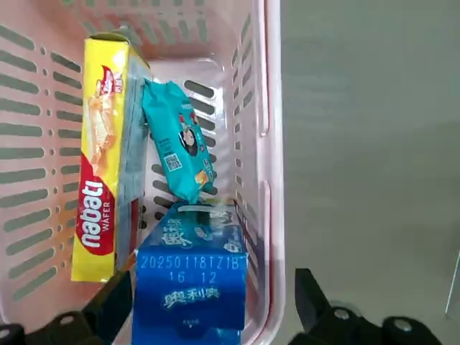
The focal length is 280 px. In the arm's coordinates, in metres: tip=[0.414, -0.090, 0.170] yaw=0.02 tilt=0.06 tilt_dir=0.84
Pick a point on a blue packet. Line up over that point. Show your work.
Blue packet: at (192, 264)
Going straight down, the gripper lands at: (215, 271)
Gap right in the image ≈ -0.012 m
Gap up in the image ≈ 0.008 m
Image right, in the arm's axes = (cos(yaw), sin(yaw)) = (cos(0.02), sin(0.02)) = (1.000, 0.020)
Image up, in the arm's axes = (-sin(yaw), cos(yaw)) = (-0.020, 1.000)
Move = gap right × image right + gap up × image up = -0.012 × (1.000, 0.020) + 0.008 × (-0.020, 1.000) = (-0.012, 0.008) m
New position = tip + move = (0.414, -0.090) + (-0.012, 0.008) = (0.402, -0.082) m
Distance to move = √((-0.012)² + 0.008²) = 0.014 m
Lined up to begin with (within 0.02 m)? 0.014 < 0.02, so yes
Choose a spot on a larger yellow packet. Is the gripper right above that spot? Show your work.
Larger yellow packet: at (113, 131)
Going straight down, the gripper lands at: (215, 271)
Gap right in the image ≈ -0.080 m
Gap up in the image ≈ 0.084 m
Image right, in the arm's axes = (cos(yaw), sin(yaw)) = (cos(0.02), sin(0.02)) = (1.000, 0.020)
Image up, in the arm's axes = (-sin(yaw), cos(yaw)) = (-0.020, 1.000)
Move = gap right × image right + gap up × image up = -0.080 × (1.000, 0.020) + 0.084 × (-0.020, 1.000) = (-0.082, 0.082) m
New position = tip + move = (0.414, -0.090) + (-0.082, 0.082) = (0.332, -0.008) m
Distance to move = √((-0.082)² + 0.082²) = 0.116 m
Lined up (within 0.02 m)? 0.116 ≥ 0.02, so no
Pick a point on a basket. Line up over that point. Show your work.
Basket: at (216, 47)
Going straight down, the gripper lands at: (215, 271)
Gap right in the image ≈ 0.001 m
Gap up in the image ≈ 0.175 m
Image right, in the arm's axes = (cos(yaw), sin(yaw)) = (cos(0.02), sin(0.02)) = (1.000, 0.020)
Image up, in the arm's axes = (-sin(yaw), cos(yaw)) = (-0.020, 1.000)
Move = gap right × image right + gap up × image up = 0.001 × (1.000, 0.020) + 0.175 × (-0.020, 1.000) = (-0.002, 0.175) m
New position = tip + move = (0.414, -0.090) + (-0.002, 0.175) = (0.412, 0.085) m
Distance to move = √((-0.002)² + 0.175²) = 0.175 m
Lined up to begin with (within 0.02 m)? 0.175 ≥ 0.02, so no
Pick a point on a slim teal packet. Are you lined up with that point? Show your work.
Slim teal packet: at (177, 138)
Going straight down, the gripper lands at: (215, 271)
Gap right in the image ≈ -0.037 m
Gap up in the image ≈ 0.080 m
Image right, in the arm's axes = (cos(yaw), sin(yaw)) = (cos(0.02), sin(0.02)) = (1.000, 0.020)
Image up, in the arm's axes = (-sin(yaw), cos(yaw)) = (-0.020, 1.000)
Move = gap right × image right + gap up × image up = -0.037 × (1.000, 0.020) + 0.080 × (-0.020, 1.000) = (-0.039, 0.079) m
New position = tip + move = (0.414, -0.090) + (-0.039, 0.079) = (0.375, -0.011) m
Distance to move = √((-0.039)² + 0.079²) = 0.088 m
Lined up (within 0.02 m)? 0.088 ≥ 0.02, so no
